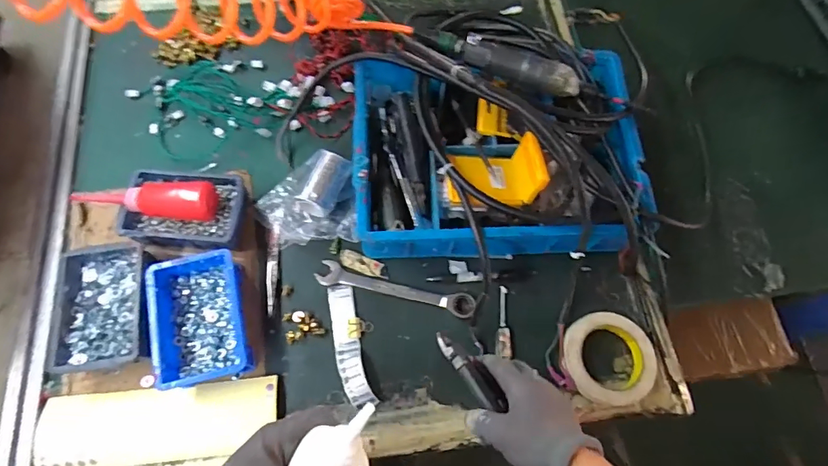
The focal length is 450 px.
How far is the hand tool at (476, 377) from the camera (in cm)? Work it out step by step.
Opposite edges: (443, 332), (503, 413)
True size across the line of sight: about 10.3 cm
Apparent size = sqrt((503 - 443)^2 + (413 - 332)^2) = 101 px
Distance from the camera = focal length * true size / apparent size = 450 * 10.3 / 101 = 45.9 cm
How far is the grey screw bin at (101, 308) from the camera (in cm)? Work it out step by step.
Opposite edges: (95, 246), (95, 370)
True size across the line of sight: about 14.9 cm
Apparent size = 370 - 246 = 124 px
Distance from the camera = focal length * true size / apparent size = 450 * 14.9 / 124 = 54.1 cm
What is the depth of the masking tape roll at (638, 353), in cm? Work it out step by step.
Opposite edges: (561, 359), (657, 360)
True size across the line of sight: about 11.9 cm
Apparent size = sqrt((657 - 561)^2 + (360 - 359)^2) = 96 px
Distance from the camera = focal length * true size / apparent size = 450 * 11.9 / 96 = 55.8 cm
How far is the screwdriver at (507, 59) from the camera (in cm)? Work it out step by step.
Opposite edges: (414, 31), (580, 87)
True size across the line of sight: about 22.7 cm
Apparent size = sqrt((580 - 414)^2 + (87 - 31)^2) = 175 px
Distance from the camera = focal length * true size / apparent size = 450 * 22.7 / 175 = 58.4 cm
